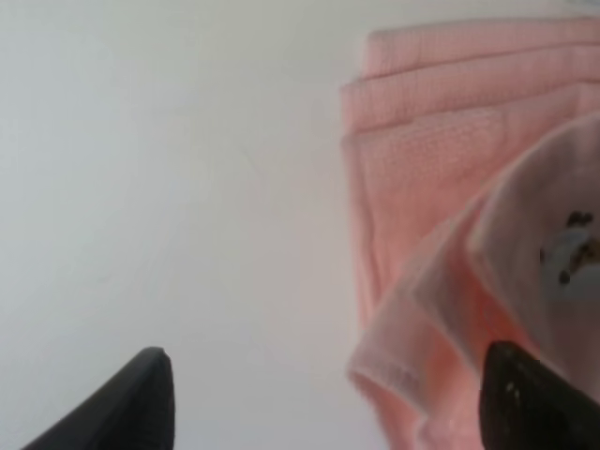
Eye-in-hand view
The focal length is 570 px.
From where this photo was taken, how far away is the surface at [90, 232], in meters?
0.207 meters
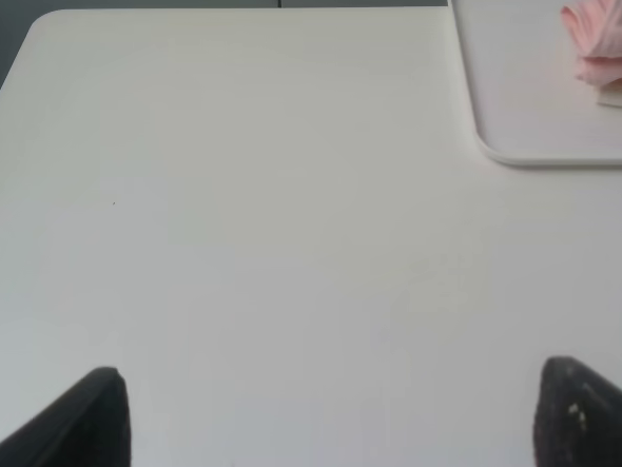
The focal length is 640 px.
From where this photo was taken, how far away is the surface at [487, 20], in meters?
0.602 meters
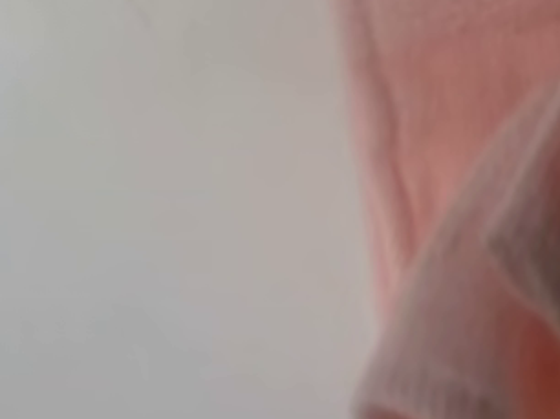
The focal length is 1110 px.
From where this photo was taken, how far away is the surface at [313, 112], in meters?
0.204 meters
